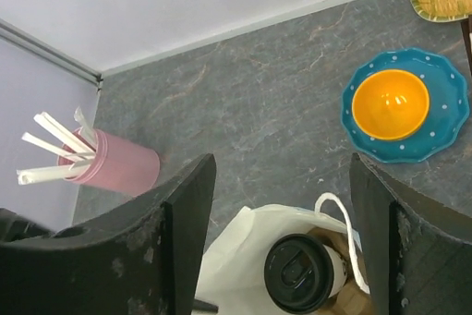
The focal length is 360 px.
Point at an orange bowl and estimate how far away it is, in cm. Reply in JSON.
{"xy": [392, 101], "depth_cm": 55.7}
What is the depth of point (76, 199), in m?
0.854
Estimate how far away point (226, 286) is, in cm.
40.0
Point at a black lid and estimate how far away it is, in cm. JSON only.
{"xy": [299, 268], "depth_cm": 41.9}
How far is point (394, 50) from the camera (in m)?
0.637
